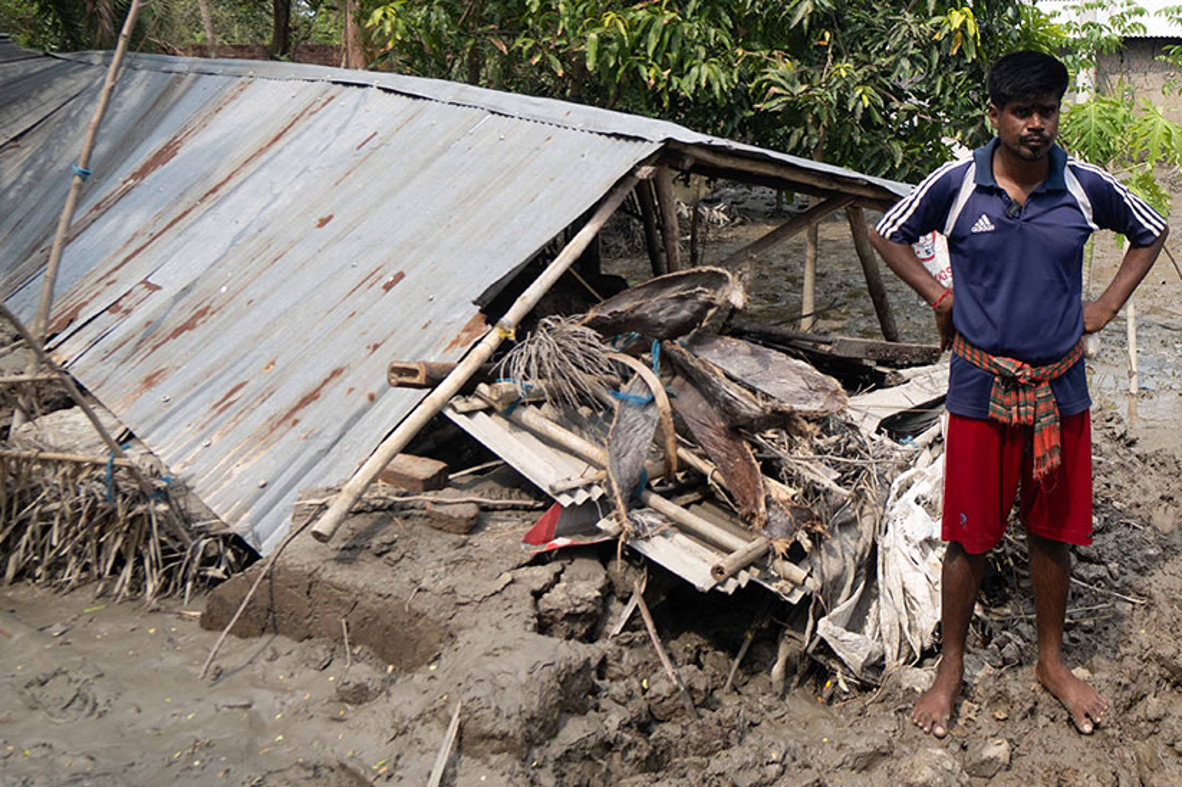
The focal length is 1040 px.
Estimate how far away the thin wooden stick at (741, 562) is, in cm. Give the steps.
Edges: (712, 578), (770, 541)
Real size ≈ 23.8 cm
Size in pixels = sqrt((770 - 712)^2 + (578 - 541)^2) = 69 px
Depth = focal length * real size / size in pixels = 1040 * 23.8 / 69 = 358.7 cm
